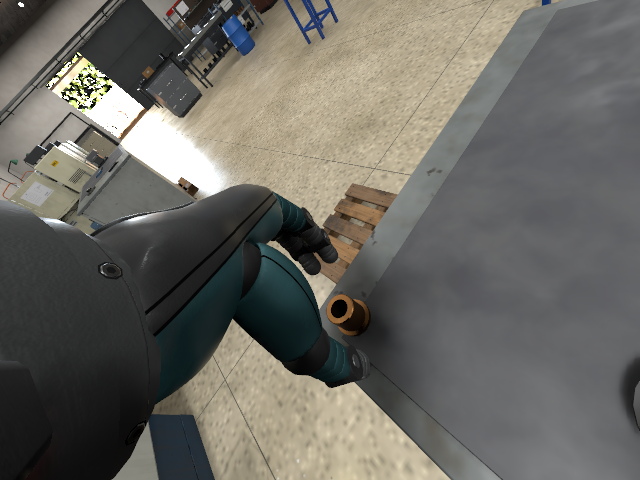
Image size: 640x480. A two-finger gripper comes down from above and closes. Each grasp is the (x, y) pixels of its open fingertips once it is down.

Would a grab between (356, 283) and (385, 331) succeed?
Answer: No

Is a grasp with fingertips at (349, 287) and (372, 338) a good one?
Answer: Yes

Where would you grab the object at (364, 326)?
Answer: [[340, 339], [364, 295]]

